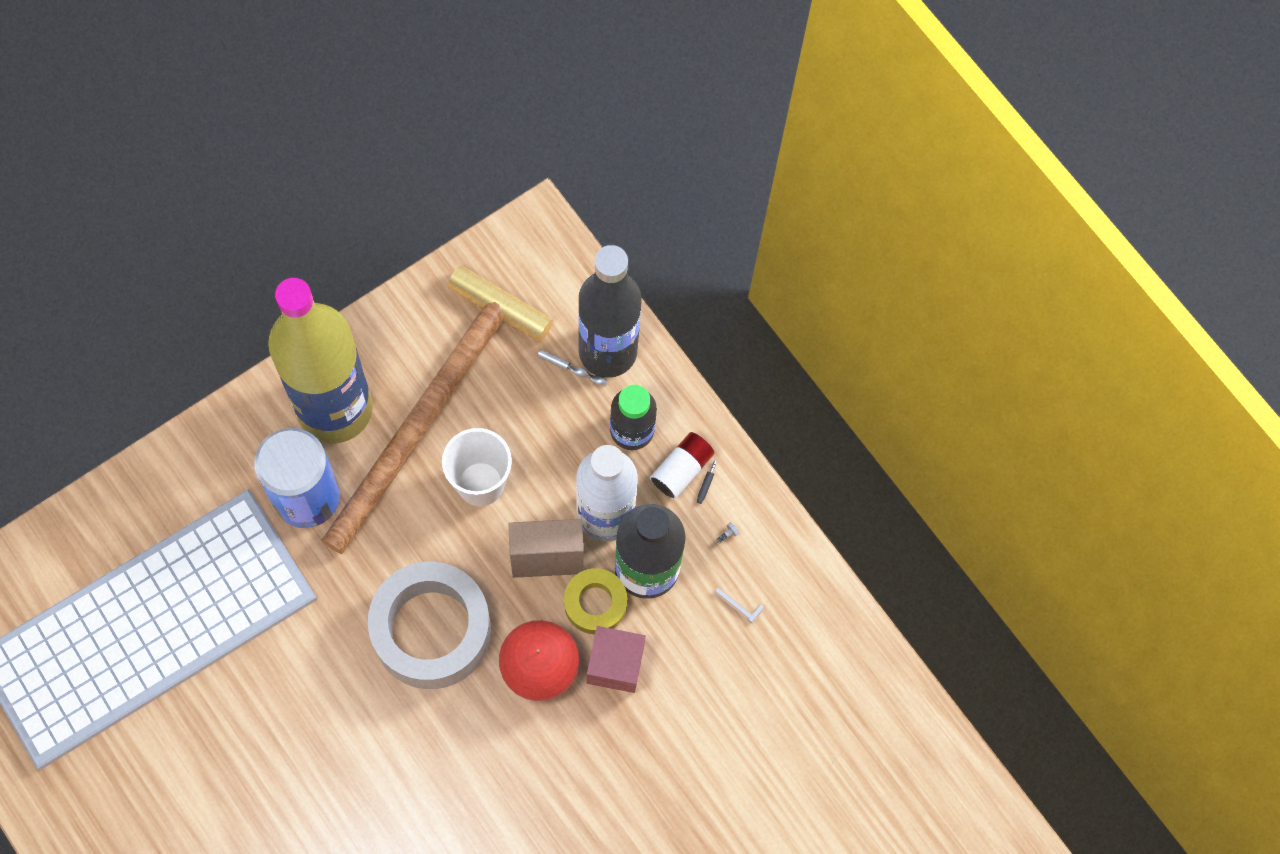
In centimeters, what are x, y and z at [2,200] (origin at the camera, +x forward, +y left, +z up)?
(298.1, 96.1, 34.1)

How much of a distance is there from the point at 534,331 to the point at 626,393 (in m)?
0.145

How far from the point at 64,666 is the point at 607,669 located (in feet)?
1.688

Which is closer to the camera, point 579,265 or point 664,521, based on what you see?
point 664,521

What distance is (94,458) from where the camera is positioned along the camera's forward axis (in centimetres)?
285.9

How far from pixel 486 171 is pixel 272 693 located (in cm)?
130.8

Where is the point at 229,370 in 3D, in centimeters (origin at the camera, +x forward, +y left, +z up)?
(290.7, 60.3, 8.3)

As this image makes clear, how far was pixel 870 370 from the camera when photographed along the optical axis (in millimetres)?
2684

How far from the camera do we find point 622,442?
77.01 inches

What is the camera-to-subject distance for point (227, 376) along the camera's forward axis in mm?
2904

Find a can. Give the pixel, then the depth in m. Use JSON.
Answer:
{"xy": [297, 477], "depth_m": 1.827}

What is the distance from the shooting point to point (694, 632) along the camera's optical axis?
191.7 centimetres

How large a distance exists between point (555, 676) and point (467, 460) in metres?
0.244

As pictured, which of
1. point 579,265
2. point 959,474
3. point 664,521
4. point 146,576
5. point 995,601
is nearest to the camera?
point 664,521

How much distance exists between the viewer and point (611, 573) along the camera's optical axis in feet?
6.277

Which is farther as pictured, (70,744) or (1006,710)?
(1006,710)

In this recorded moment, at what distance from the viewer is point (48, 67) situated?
3.052 meters

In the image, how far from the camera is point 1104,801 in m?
2.746
